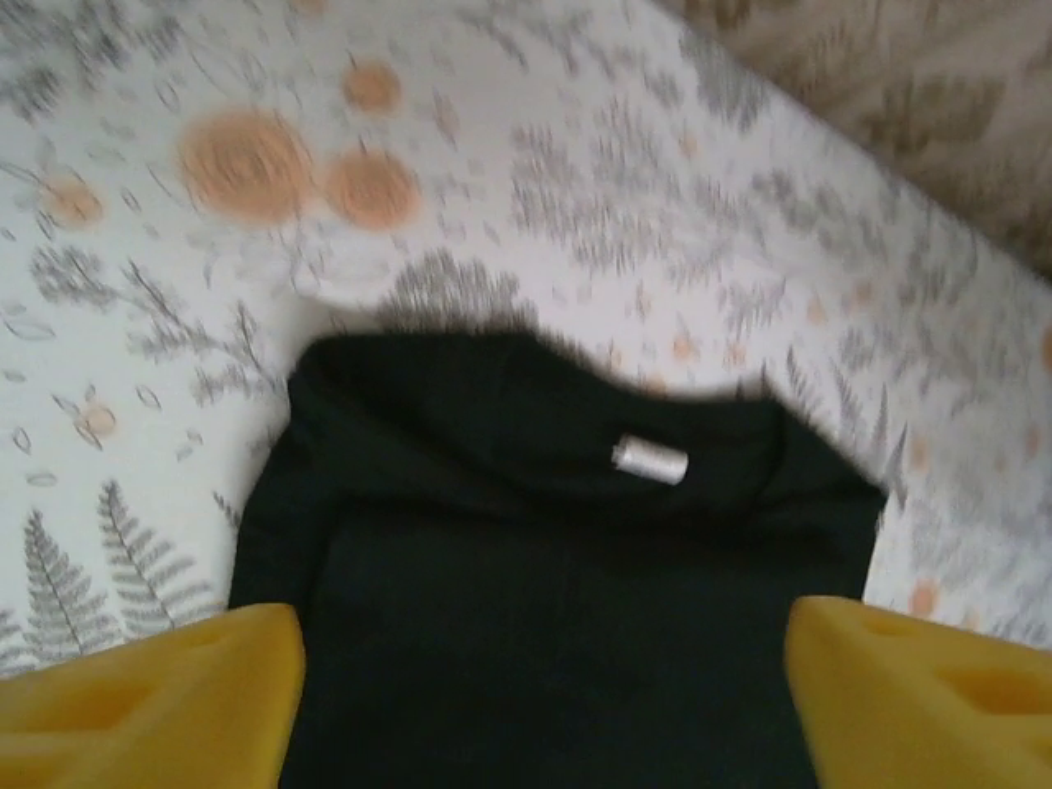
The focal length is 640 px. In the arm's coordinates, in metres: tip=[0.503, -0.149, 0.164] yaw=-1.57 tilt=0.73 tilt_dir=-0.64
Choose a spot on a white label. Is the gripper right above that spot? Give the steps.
White label: at (641, 459)
Spot straight below the gripper: (356, 543)
Gap right in the picture ≈ 0.112 m
Gap up in the picture ≈ 0.027 m
Picture right, in the arm's axes = (cos(yaw), sin(yaw)) = (cos(-1.57), sin(-1.57)) = (0.001, -1.000)
Picture up, in the arm's axes = (-sin(yaw), cos(yaw)) = (1.000, 0.001)
Move = gap right × picture right + gap up × picture up = 0.112 × (0.001, -1.000) + 0.027 × (1.000, 0.001) = (0.027, -0.112) m
New position = tip + move = (0.503, -0.149) + (0.027, -0.112) = (0.530, -0.261) m
Length of the move = √(0.027² + (-0.112)²) = 0.115 m
Lined up (within 0.02 m)? 0.115 ≥ 0.02, so no
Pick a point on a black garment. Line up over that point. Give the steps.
Black garment: at (531, 615)
Spot straight below the gripper: (356, 543)
Gap right in the picture ≈ 0.064 m
Gap up in the picture ≈ -0.029 m
Picture right, in the arm's axes = (cos(yaw), sin(yaw)) = (cos(-1.57), sin(-1.57)) = (0.001, -1.000)
Picture up, in the arm's axes = (-sin(yaw), cos(yaw)) = (1.000, 0.001)
Move = gap right × picture right + gap up × picture up = 0.064 × (0.001, -1.000) + (-0.029) × (1.000, 0.001) = (-0.029, -0.064) m
New position = tip + move = (0.503, -0.149) + (-0.029, -0.064) = (0.474, -0.213) m
Length of the move = √((-0.029)² + (-0.064)²) = 0.070 m
Lined up before moving (within 0.02 m)? 0.070 ≥ 0.02, so no
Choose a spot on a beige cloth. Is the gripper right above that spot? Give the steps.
Beige cloth: at (932, 83)
Spot straight below the gripper: (356, 543)
Gap right in the picture ≈ 0.278 m
Gap up in the picture ≈ 0.217 m
Picture right, in the arm's axes = (cos(yaw), sin(yaw)) = (cos(-1.57), sin(-1.57)) = (0.001, -1.000)
Picture up, in the arm's axes = (-sin(yaw), cos(yaw)) = (1.000, 0.001)
Move = gap right × picture right + gap up × picture up = 0.278 × (0.001, -1.000) + 0.217 × (1.000, 0.001) = (0.217, -0.278) m
New position = tip + move = (0.503, -0.149) + (0.217, -0.278) = (0.720, -0.427) m
Length of the move = √(0.217² + (-0.278)²) = 0.353 m
Lined up (within 0.02 m)? 0.353 ≥ 0.02, so no
